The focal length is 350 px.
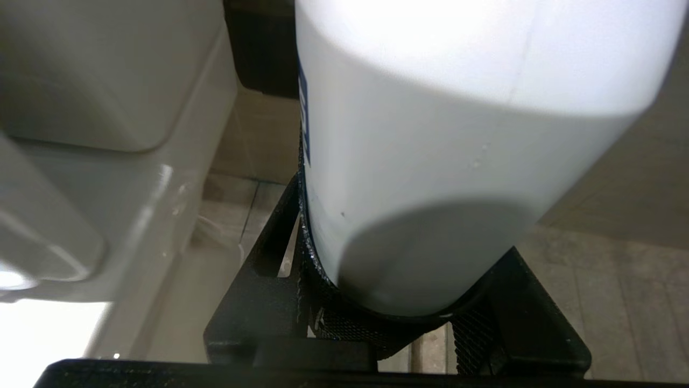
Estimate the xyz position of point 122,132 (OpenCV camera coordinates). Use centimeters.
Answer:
(-12.3, -3.3, 18.7)

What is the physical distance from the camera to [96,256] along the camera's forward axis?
171 millimetres

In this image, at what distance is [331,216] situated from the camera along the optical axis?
0.061 meters

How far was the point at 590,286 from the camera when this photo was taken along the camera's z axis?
23.54 inches

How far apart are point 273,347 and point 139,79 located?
0.174 metres

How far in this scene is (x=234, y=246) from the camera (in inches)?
24.82

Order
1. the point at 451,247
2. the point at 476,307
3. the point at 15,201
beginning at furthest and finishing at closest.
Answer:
the point at 15,201
the point at 476,307
the point at 451,247

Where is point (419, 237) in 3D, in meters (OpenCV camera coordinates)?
(0.012, 0.007, 0.055)

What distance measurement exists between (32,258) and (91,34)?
0.323 ft

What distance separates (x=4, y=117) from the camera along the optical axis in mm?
173

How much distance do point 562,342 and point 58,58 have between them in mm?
198

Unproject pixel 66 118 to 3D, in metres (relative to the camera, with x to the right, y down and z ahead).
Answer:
(-0.143, -0.037, 0.174)

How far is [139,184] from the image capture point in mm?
212

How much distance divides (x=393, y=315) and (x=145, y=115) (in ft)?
0.593

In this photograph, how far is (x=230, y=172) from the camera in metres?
0.702

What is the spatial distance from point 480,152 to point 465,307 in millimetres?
47

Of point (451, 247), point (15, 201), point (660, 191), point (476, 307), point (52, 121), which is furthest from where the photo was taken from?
point (660, 191)

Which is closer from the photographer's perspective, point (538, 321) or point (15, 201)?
point (538, 321)

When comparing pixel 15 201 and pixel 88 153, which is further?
pixel 88 153

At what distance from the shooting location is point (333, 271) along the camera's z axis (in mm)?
74

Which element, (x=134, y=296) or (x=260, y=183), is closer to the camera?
(x=134, y=296)

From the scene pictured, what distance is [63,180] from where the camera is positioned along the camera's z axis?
0.671 feet

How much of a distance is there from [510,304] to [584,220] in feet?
2.165
